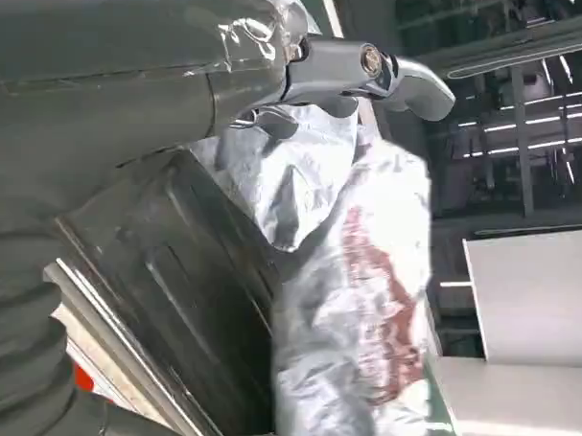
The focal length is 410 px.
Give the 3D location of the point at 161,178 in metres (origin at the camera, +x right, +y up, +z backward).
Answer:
(-0.077, 0.024, -0.260)

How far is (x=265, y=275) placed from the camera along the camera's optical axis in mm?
354

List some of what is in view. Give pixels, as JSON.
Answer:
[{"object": "scale pan", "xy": [178, 284]}]

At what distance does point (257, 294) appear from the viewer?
1.106 feet

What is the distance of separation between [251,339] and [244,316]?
0.067 feet

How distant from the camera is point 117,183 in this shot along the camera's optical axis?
0.231m

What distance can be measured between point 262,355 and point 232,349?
0.041 meters

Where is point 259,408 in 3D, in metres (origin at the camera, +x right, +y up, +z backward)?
(-0.023, -0.146, -0.319)

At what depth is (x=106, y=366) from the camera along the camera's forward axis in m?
0.219

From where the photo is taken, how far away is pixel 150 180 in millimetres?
251

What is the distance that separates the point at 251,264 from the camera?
33.7 centimetres

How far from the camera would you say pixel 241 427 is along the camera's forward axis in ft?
0.971

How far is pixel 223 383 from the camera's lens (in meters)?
0.285
